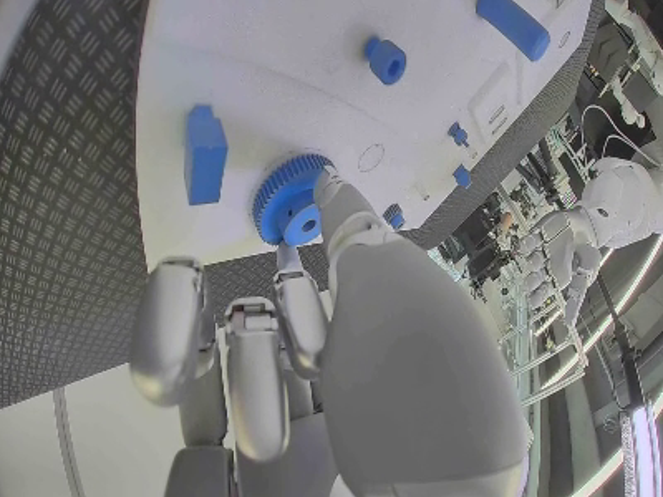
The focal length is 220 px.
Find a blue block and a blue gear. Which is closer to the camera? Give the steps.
Blue block: pixel (204, 144), depth ≈ 5.9 cm
Blue gear: pixel (284, 207), depth ≈ 12.9 cm
Compare the depths: 5.9 < 12.9
Answer: blue block
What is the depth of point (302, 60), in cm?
6.7
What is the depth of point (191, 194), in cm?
6.7
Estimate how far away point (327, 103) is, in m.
0.10
